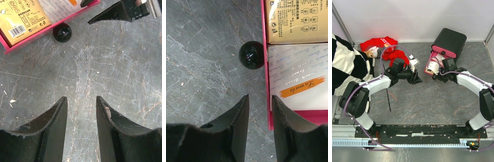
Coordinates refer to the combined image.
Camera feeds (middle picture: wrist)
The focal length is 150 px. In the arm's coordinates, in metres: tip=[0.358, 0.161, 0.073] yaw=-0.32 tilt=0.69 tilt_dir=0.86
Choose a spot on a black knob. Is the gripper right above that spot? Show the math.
Black knob: pixel (251, 60)
Going straight down, the gripper lands at: (247, 82)
Gap right in the image ≈ -0.005 m (as if seen from straight overhead; perspective puts the point's pixel right of the landing spot)
Gap up in the image ≈ 0.037 m
Image right, in the arm's axes = (cos(yaw), sin(yaw)) = (cos(-0.32), sin(-0.32)) = (0.949, -0.315)
Image up, in the arm's axes = (-sin(yaw), cos(yaw)) = (0.315, 0.949)
Move = gap right × image right + gap up × image up = -0.005 × (0.949, -0.315) + 0.037 × (0.315, 0.949) = (0.007, 0.037) m
New position = tip + move = (0.358, 0.161) + (0.007, 0.037) = (0.365, 0.198) m
Distance to move = √(0.007² + 0.037²) = 0.038 m
Lined up (within 0.02 m)? 0.038 ≥ 0.02, so no
